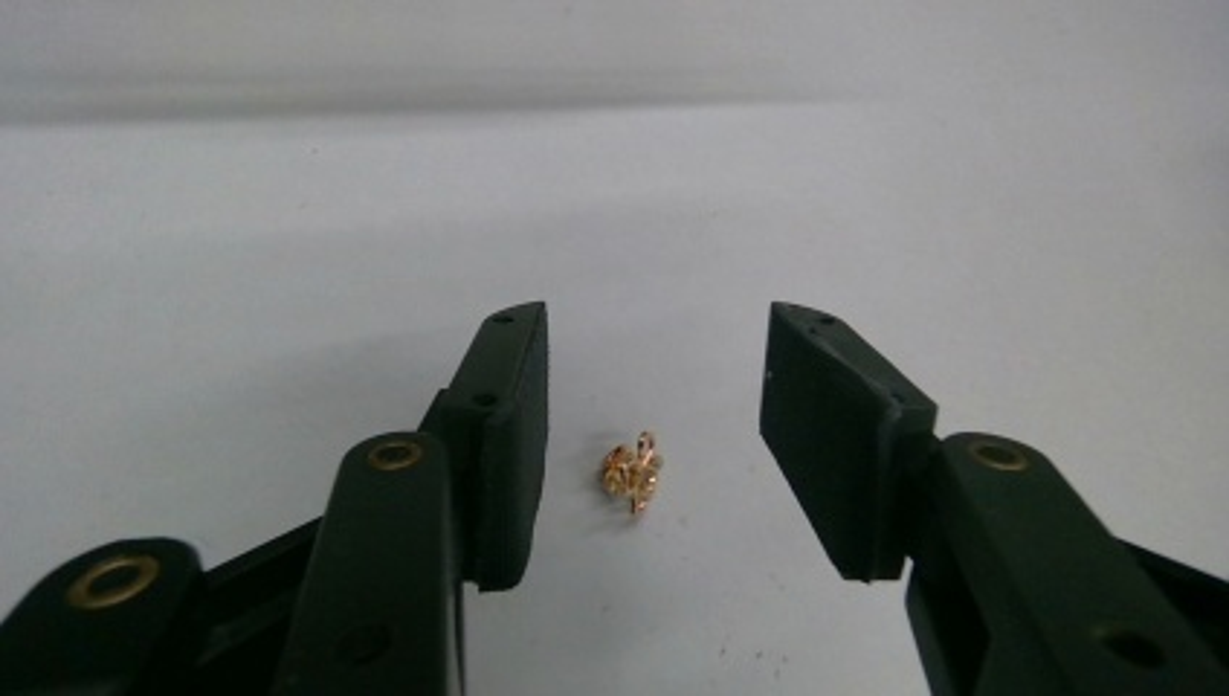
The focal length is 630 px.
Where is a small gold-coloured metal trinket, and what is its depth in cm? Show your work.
Position in the image: (633, 474)
Endpoints: (615, 496), (653, 445)
Size in the image = sqrt((653 - 615)^2 + (496 - 445)^2) = 64 px
True size ≈ 1.5 cm
Depth = focal length * true size / size in the image = 630 * 1.5 / 64 = 14.8 cm
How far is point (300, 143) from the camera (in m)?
0.15
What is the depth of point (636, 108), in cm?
18.9
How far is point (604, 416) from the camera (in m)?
0.15
